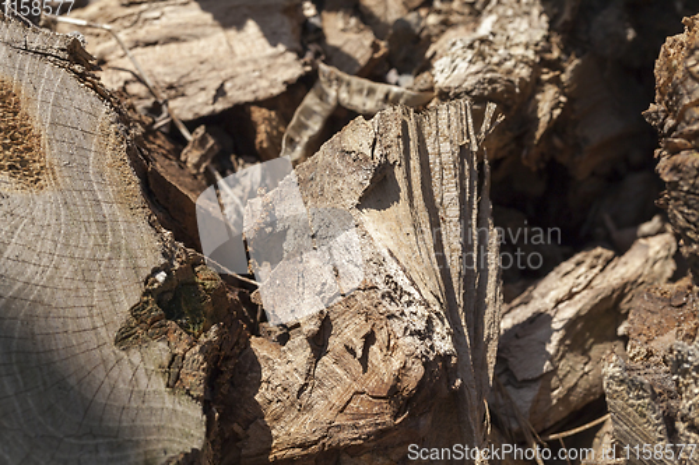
**Does the wooden log seen at [390, 313] surpass 7 centimeters in width? Yes or no?**
Yes

**Give an estimate of the distance between the tree bark seen at [572, 330] and the wooden log seen at [390, 313]. No need to be exact.**
Somewhere around 19 centimeters.

**In this image, is the tree bark seen at [572, 330] narrower than 4.7 centimeters? Yes or no?**
No

**What is the distance between the camera and the tree bark seen at [572, 330]? No need to be exact.**
Around 50 centimeters.

**What distance separates the wooden log seen at [390, 313] from the camera? No need to be exact.**
The camera is 38 centimeters from the wooden log seen at [390, 313].

